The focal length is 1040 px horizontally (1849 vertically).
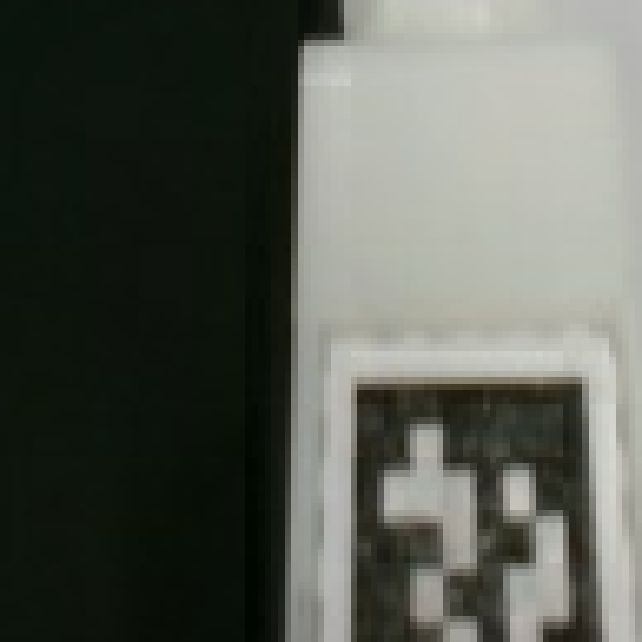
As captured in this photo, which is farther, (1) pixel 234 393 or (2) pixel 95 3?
(2) pixel 95 3

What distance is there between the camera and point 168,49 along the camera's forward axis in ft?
0.467

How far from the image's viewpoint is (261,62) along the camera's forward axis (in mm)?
140

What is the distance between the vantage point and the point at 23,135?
140 millimetres

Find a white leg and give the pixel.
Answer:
(473, 301)

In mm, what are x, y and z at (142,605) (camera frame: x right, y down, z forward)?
(-19, 17, 117)

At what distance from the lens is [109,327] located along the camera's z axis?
0.129 m

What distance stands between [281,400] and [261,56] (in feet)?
0.102

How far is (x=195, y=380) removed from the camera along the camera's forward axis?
4.93 inches

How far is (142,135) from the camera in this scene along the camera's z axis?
138 millimetres

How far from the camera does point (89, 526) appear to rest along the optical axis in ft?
0.395

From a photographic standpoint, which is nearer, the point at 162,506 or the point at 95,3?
the point at 162,506

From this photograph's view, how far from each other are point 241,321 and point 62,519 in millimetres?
24

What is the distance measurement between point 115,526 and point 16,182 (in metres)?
0.033

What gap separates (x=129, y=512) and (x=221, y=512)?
0.010 m

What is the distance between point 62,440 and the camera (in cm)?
12.4

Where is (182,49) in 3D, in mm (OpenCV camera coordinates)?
(-19, -21, 142)
